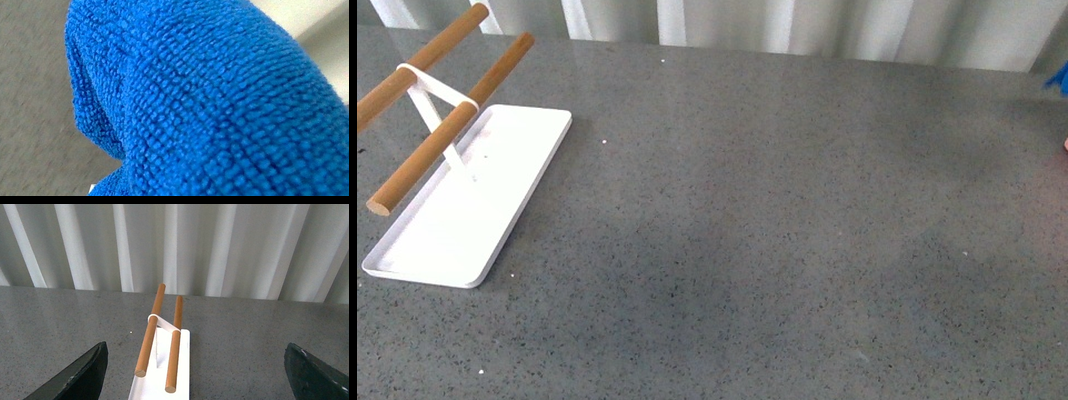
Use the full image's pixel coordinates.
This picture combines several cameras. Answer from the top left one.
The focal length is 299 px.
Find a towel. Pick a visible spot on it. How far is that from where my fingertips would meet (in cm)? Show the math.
Where the fingertips would meet: at (173, 164), depth ≈ 10.0 cm
Towel: at (210, 124), depth ≈ 6.2 cm
Ahead = object depth - fingertip depth = 6.2 - 10.0 = -3.8 cm
Right of the fingertips ≈ 0.5 cm
Down from the fingertips ≈ -1.7 cm
Total distance = √(ahead² + right² + down²) = √((-3.8)² + 0.5² + (-1.7)²) = 4.2 cm
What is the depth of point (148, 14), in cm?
7.7
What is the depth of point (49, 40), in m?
0.39
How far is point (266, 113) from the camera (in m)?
0.06
